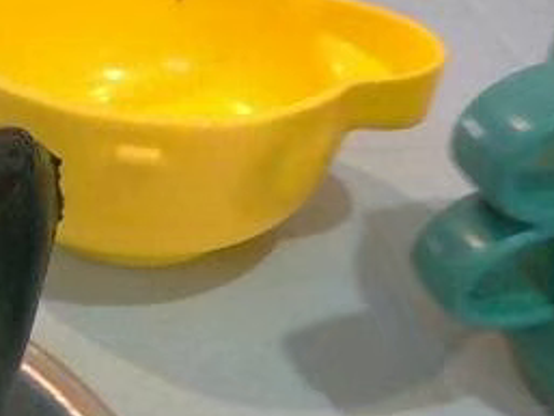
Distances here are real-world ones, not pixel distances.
The vector from pixel 63,380 to pixel 307,220 has a length of 11 centimetres.
Between pixel 63,380 and pixel 363,257, the one closer to the camera is pixel 63,380.
In the real scene, pixel 337,119 and pixel 5,238 are separated by 12 centimetres, point to point.
Measured from the camera, the farther of pixel 307,220 and pixel 26,294 is pixel 307,220.
